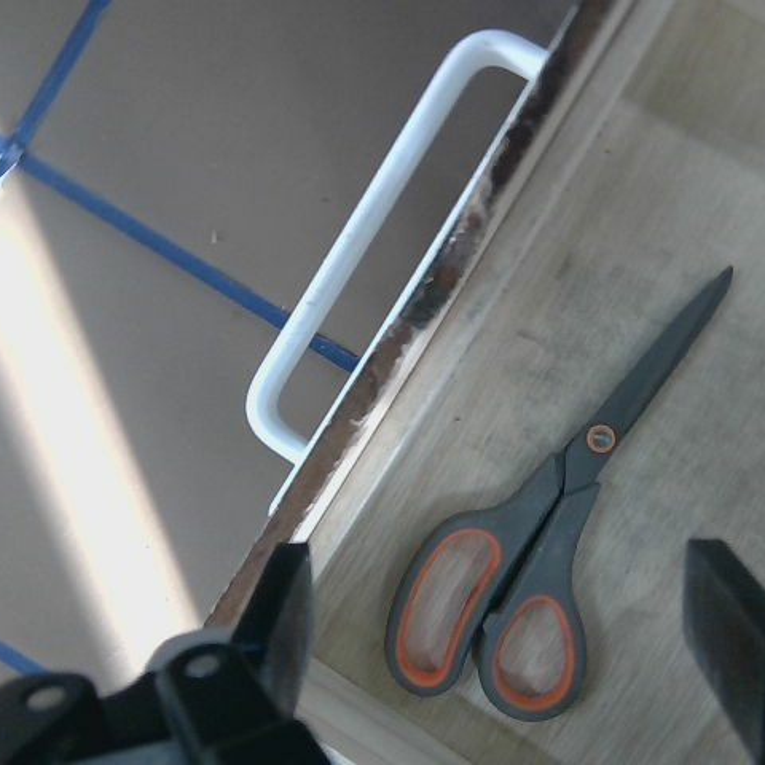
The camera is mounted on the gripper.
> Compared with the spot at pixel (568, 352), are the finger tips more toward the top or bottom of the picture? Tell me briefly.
The finger tips are nearer the bottom of the picture than the spot at pixel (568, 352).
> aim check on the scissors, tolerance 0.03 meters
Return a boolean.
False
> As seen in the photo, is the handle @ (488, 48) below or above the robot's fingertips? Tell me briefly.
The handle @ (488, 48) appears above the robot's fingertips in the photo.
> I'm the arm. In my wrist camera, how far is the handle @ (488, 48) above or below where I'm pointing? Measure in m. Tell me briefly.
0.129 meters up in the wrist view.
